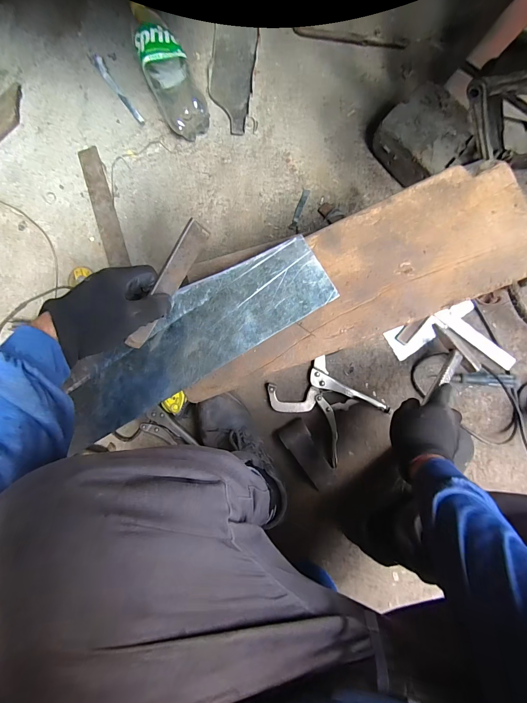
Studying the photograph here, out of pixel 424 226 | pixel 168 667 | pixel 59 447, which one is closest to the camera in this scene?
pixel 168 667

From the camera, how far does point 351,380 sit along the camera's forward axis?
2.182ft

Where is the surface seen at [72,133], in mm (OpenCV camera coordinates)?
(-481, -550, 773)

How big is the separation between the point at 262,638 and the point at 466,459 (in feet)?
1.689

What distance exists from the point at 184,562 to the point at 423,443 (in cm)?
32.0

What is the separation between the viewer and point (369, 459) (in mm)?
651

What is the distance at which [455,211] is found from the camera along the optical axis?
0.375 m

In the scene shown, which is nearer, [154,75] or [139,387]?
[139,387]

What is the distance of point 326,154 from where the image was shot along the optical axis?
0.700 m

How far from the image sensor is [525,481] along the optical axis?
62.8cm

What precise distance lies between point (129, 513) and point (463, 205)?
1.554 feet

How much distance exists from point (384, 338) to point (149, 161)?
2.290 feet

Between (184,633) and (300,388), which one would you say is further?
(300,388)

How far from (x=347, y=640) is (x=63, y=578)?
0.269m

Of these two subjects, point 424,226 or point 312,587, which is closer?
point 312,587

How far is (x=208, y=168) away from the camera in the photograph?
728mm

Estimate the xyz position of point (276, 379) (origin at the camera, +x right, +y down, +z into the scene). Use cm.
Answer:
(2.9, 6.3, 67.8)

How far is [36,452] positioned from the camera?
0.289m

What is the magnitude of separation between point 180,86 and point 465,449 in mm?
995

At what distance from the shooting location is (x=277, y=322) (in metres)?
0.387

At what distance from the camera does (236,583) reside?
0.829 feet

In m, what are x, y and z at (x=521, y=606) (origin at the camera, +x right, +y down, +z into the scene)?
(0.200, 0.197, 0.238)

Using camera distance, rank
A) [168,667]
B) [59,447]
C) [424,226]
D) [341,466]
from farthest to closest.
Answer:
[341,466]
[424,226]
[59,447]
[168,667]
